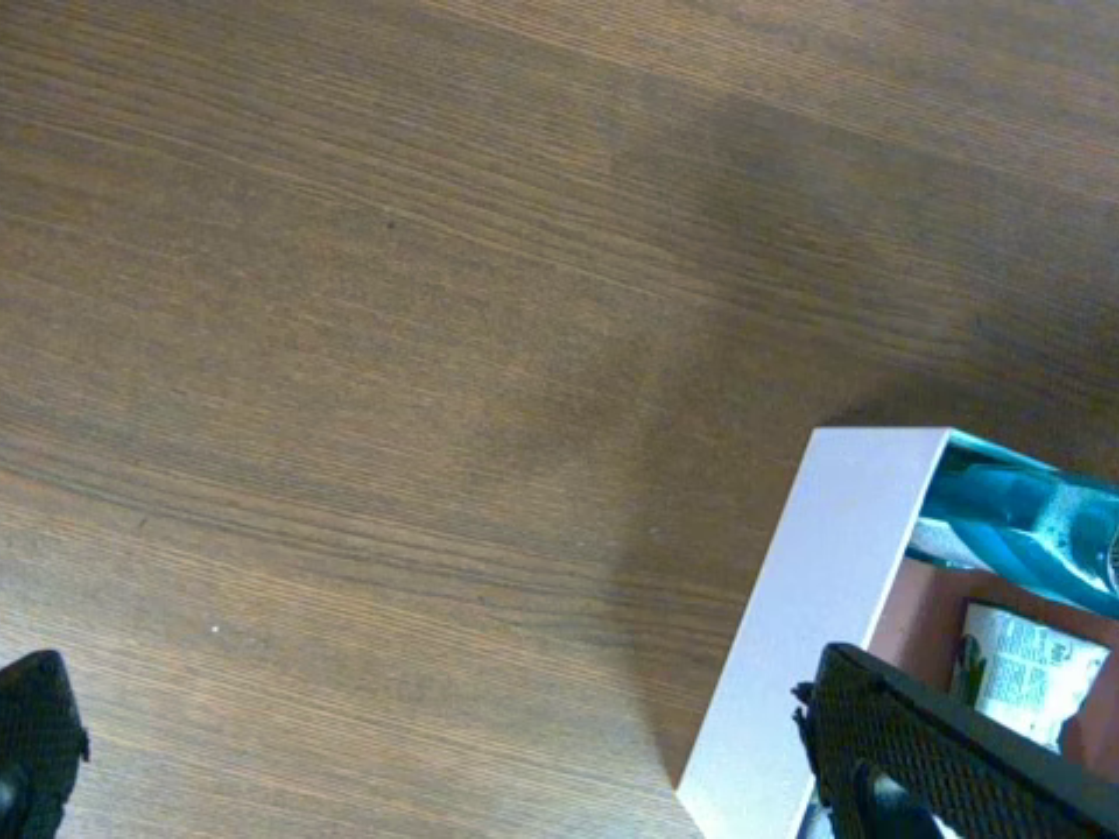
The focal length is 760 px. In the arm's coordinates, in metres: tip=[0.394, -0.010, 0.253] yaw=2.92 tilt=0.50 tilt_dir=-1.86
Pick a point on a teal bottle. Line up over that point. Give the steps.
Teal bottle: pixel (1031, 523)
Where the gripper would land: (423, 516)
Gap right in the picture ≈ 0.189 m
Gap up in the picture ≈ 0.011 m
Picture right, in the arm's axes = (cos(yaw), sin(yaw)) = (cos(2.92), sin(2.92)) = (-0.976, 0.220)
Picture up, in the arm's axes = (-sin(yaw), cos(yaw)) = (-0.220, -0.976)
Move = gap right × picture right + gap up × picture up = 0.189 × (-0.976, 0.220) + 0.011 × (-0.220, -0.976) = (-0.187, 0.031) m
Goal = tip + move = (0.394, -0.010) + (-0.187, 0.031) = (0.207, 0.021) m
Distance to move = √((-0.187)² + 0.031²) = 0.190 m
Lined up to begin with (within 0.02 m)? 0.190 ≥ 0.02, so no
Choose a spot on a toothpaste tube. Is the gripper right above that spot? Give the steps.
Toothpaste tube: pixel (1024, 672)
Where the gripper would land: (423, 516)
Gap right in the picture ≈ 0.269 m
Gap up in the picture ≈ -0.065 m
Picture right, in the arm's axes = (cos(yaw), sin(yaw)) = (cos(2.92), sin(2.92)) = (-0.976, 0.220)
Picture up, in the arm's axes = (-sin(yaw), cos(yaw)) = (-0.220, -0.976)
Move = gap right × picture right + gap up × picture up = 0.269 × (-0.976, 0.220) + (-0.065) × (-0.220, -0.976) = (-0.248, 0.123) m
Goal = tip + move = (0.394, -0.010) + (-0.248, 0.123) = (0.146, 0.113) m
Distance to move = √((-0.248)² + 0.123²) = 0.277 m
Lined up (within 0.02 m)? 0.277 ≥ 0.02, so no
